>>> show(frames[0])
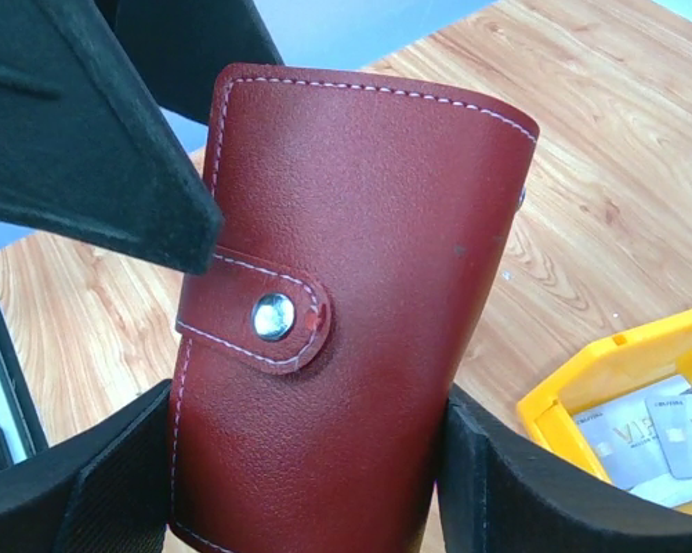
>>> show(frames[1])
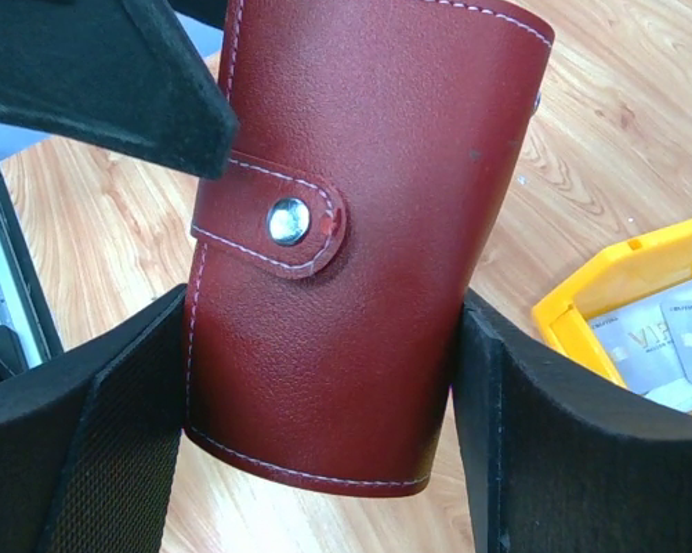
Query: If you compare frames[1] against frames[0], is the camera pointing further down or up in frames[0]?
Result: up
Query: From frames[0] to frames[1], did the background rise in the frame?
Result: yes
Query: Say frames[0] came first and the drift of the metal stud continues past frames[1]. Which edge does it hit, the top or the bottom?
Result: the top
